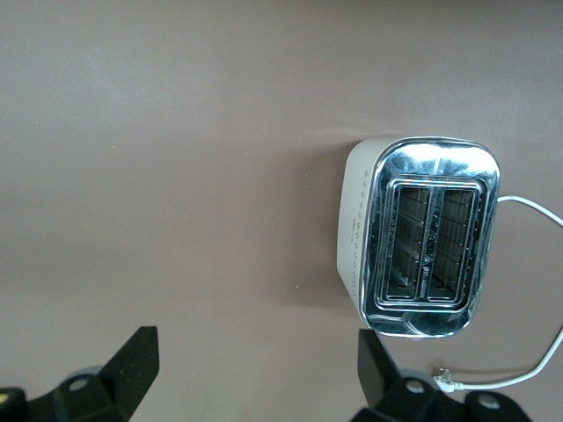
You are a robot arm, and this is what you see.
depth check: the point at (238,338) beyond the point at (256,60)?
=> yes
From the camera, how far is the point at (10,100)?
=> about 525 millimetres
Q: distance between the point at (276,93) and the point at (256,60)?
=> about 59 millimetres
